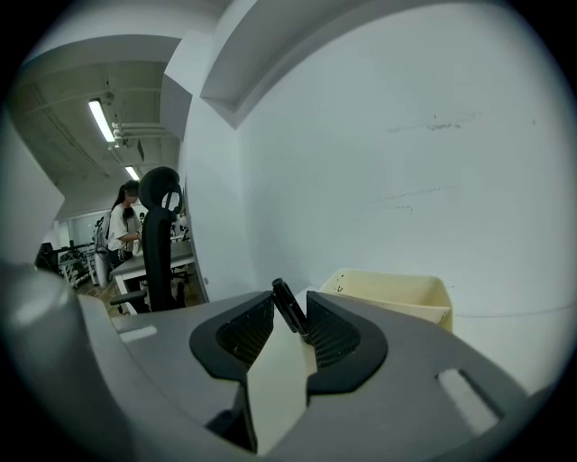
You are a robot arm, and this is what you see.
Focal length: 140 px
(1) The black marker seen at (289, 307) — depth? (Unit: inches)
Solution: approx. 3.9 inches
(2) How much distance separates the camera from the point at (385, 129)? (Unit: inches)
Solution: approx. 6.4 inches
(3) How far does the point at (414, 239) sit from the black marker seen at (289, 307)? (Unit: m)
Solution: approx. 0.204 meters
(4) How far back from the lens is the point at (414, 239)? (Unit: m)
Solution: approx. 0.163 meters
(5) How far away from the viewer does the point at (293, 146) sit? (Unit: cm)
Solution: approx. 29.8 centimeters
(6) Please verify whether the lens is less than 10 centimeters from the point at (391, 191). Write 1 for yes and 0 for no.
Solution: 0
